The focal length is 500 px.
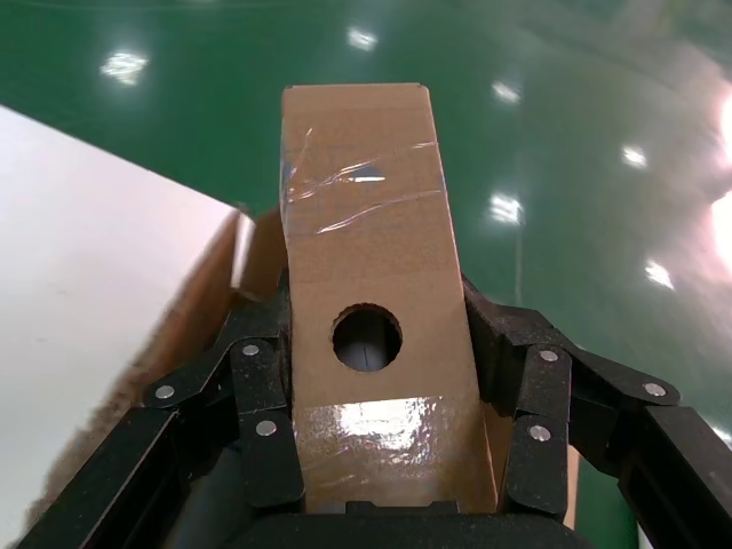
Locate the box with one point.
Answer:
(365, 228)

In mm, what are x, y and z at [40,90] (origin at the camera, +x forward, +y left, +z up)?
(607, 410, 231)

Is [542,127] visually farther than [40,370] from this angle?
Yes

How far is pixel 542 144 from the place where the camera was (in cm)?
83.7

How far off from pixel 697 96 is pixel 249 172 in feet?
3.137

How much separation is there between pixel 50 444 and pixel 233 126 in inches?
17.25

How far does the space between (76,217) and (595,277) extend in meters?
0.684

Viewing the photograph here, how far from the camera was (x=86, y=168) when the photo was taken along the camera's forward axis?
57.4cm

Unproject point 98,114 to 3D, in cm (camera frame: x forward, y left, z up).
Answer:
(61.6, 33.9, 20.2)

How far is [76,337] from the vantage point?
484mm

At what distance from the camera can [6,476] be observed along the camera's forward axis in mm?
414

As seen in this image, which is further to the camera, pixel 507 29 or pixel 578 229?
pixel 507 29

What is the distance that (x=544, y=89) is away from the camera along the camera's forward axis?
2.984ft

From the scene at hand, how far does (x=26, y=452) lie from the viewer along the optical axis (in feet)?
1.401

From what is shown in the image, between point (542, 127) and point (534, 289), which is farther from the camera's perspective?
point (542, 127)

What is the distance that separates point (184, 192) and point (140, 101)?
15.8 cm

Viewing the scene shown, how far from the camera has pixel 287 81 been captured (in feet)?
2.418

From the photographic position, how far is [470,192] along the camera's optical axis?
73.8 cm
